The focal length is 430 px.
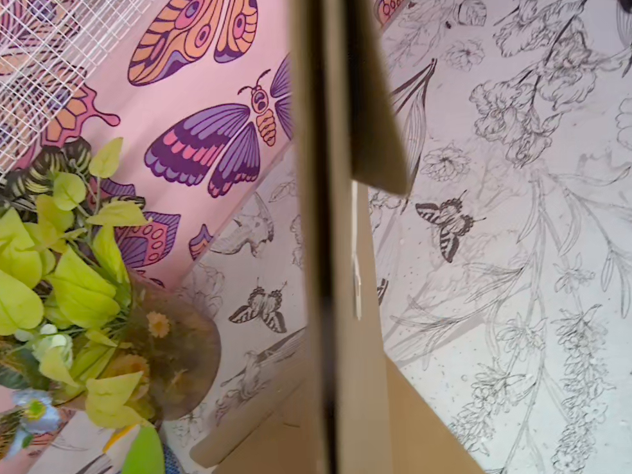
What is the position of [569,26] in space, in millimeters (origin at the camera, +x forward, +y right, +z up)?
(567, 339, 262)

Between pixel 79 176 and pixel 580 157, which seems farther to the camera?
pixel 580 157

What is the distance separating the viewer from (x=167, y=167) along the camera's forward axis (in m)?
0.626

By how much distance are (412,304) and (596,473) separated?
0.231 metres

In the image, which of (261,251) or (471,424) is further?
(261,251)

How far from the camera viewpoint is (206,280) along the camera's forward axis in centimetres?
66.2

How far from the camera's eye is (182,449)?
55.2cm

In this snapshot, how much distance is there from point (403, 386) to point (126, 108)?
454mm

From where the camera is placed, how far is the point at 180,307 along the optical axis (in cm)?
56.1

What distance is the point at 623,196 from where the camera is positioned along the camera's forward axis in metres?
0.441

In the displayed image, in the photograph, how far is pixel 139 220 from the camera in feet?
1.351

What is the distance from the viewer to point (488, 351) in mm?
434

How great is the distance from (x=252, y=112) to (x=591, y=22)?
1.564 ft

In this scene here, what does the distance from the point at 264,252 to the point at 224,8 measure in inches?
11.98

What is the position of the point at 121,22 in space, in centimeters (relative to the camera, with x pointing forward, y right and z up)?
(52.3, -21.7, 22.6)

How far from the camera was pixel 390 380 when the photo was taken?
1.526 feet
